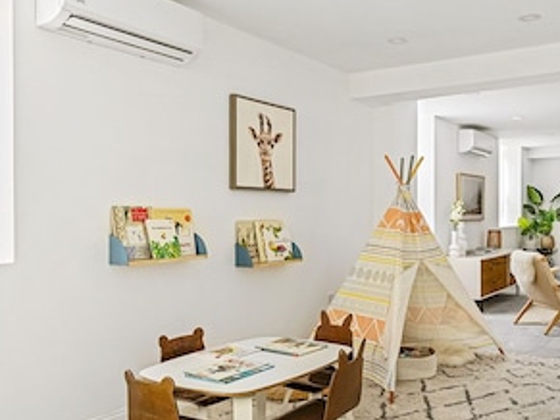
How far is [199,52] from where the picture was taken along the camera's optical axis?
3.76m

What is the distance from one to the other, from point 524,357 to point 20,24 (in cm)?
418

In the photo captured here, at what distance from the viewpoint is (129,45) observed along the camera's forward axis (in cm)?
333

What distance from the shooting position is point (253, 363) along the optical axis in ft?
8.90

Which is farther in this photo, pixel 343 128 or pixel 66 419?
pixel 343 128

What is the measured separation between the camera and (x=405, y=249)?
4172 mm

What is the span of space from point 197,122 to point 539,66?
2.46 meters

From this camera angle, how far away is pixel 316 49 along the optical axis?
4.47 m

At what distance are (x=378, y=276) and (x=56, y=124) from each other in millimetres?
2230

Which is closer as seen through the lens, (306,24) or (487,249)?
(306,24)

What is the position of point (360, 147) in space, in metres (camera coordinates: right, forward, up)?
(0.75, 5.29, 0.56)

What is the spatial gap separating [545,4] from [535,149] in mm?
7529

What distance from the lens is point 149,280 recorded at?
3549mm

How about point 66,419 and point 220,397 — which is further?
point 66,419

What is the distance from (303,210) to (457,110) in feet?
10.7

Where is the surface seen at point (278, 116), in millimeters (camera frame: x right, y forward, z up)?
(11, 4382, 679)

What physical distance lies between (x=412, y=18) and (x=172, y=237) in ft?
6.58

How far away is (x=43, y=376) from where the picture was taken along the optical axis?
3082mm

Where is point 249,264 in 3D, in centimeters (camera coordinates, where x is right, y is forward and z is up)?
(-18, 403, -37)

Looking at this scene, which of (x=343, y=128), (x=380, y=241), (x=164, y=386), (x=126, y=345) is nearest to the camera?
(x=164, y=386)

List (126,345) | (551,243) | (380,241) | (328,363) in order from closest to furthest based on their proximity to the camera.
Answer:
(328,363) → (126,345) → (380,241) → (551,243)

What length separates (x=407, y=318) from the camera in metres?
4.66

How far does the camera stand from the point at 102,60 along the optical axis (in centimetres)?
335
